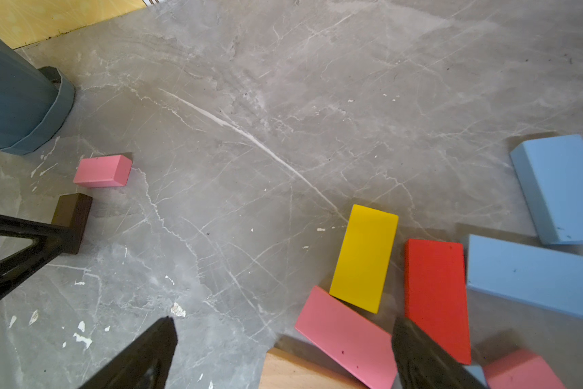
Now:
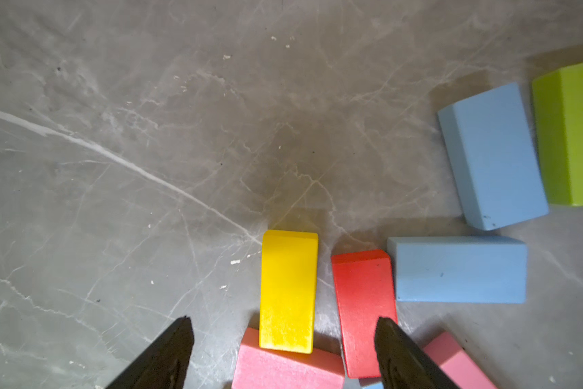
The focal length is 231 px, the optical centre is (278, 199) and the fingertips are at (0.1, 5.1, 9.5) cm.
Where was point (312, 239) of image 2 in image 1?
[393, 219]
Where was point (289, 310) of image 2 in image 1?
[362, 272]
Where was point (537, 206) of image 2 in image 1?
out of view
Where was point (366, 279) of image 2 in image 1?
[438, 258]
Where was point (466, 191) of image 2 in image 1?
[538, 207]
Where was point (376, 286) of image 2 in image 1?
[448, 266]
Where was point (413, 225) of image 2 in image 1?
[486, 233]
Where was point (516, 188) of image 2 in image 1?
out of view
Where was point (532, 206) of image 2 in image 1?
out of view
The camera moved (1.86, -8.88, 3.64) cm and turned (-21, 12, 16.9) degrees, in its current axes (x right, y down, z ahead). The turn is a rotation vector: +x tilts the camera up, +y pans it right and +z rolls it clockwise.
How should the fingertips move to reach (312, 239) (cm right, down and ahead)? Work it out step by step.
Match in image 1: (393, 219)
Lens distortion: small
Corrected for the turn = (393, 219) rotated by (21, -12, -16.9) degrees = (331, 108)
Shift in y = 108 - 239 = -131 px
Pixels from centre = 108 - 199 = -91 px
Depth = (focal length * move down - pixels from centre * move ahead) / shift = (231 * (-8.88) - (-91) * 3.64) / (-131) = (-2051.28 - (-331.24)) / (-131) = -1720.04 / (-131) = 13.1 cm
Right of the camera ≈ 1.9 cm
Down from the camera ≈ 2.1 cm
Offset = (right, down, depth) - fingertips = (1.9, 2.1, 13.1) - (0.1, 5.1, 9.5) = (1.8, -3.0, 3.6) cm
Is that point where the fingertips would close? no
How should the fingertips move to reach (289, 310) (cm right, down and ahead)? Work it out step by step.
Match in image 1: (362, 272)
Lens distortion: small
Corrected for the turn = (362, 272) rotated by (21, -12, -16.9) degrees = (313, 166)
Shift in y = 166 - 310 = -144 px
Pixels from centre = 166 - 199 = -33 px
Depth = (focal length * move down - pixels from centre * move ahead) / shift = (231 * (-8.88) - (-33) * 3.64) / (-144) = (-2051.28 - (-120.12)) / (-144) = -1931.16 / (-144) = 13.4 cm
Right of the camera ≈ 0.6 cm
Down from the camera ≈ 6.0 cm
Offset = (right, down, depth) - fingertips = (0.6, 6.0, 13.4) - (0.1, 5.1, 9.5) = (0.5, 0.9, 3.9) cm
Is that point where the fingertips would close? no
